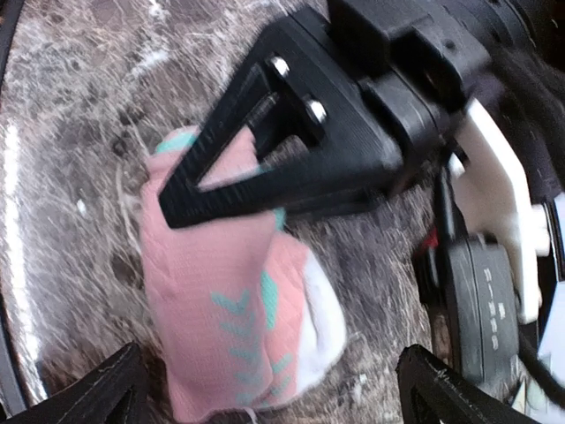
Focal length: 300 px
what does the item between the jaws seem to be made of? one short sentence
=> It seems to be made of soft knitted fabric.
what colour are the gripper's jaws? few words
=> black or dark grey
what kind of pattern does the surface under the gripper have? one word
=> Mottled
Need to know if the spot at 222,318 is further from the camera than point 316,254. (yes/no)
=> No.
